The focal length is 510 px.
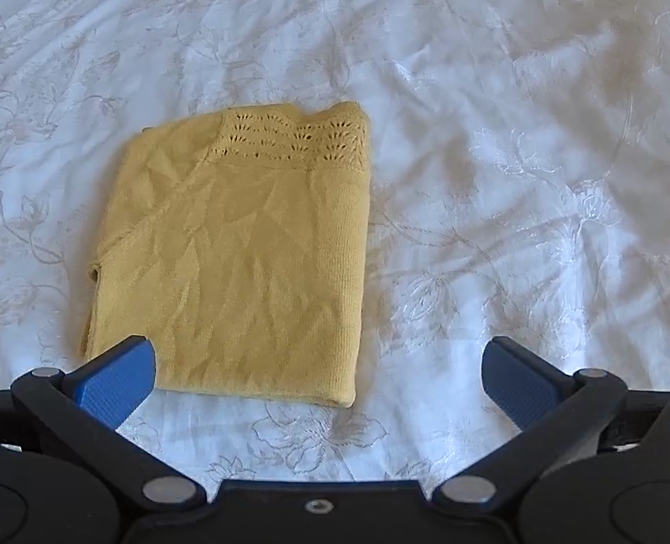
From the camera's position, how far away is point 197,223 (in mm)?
376

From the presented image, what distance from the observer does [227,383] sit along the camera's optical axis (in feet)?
1.049

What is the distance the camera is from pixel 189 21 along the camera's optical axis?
21.55 inches

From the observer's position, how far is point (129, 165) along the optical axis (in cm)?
41.7

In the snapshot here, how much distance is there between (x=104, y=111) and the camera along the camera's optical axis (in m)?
0.485

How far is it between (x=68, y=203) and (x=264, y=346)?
0.832 ft

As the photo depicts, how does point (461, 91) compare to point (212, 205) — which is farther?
point (461, 91)

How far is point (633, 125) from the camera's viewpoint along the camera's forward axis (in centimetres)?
38.0

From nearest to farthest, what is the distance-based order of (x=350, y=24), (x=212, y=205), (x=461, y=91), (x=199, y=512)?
(x=199, y=512) → (x=212, y=205) → (x=461, y=91) → (x=350, y=24)

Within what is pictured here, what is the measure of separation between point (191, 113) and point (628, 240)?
40.6cm

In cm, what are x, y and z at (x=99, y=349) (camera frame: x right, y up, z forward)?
(-16.1, -5.6, 32.1)

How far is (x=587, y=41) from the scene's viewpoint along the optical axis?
1.439ft

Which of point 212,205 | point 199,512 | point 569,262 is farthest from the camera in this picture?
point 212,205

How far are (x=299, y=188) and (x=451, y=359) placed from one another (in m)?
0.163

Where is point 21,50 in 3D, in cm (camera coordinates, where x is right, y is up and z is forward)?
(-45.4, 31.1, 58.0)

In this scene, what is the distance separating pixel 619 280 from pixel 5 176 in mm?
582

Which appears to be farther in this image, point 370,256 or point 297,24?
point 297,24

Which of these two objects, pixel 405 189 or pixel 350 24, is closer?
pixel 405 189

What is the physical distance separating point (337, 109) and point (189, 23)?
0.280 meters

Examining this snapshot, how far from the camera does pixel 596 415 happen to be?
2.98 inches

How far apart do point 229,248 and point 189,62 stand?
26.7 centimetres

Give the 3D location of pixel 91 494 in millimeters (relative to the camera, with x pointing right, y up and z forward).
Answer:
(-30, -29, 55)

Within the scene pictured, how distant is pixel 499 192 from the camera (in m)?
0.377
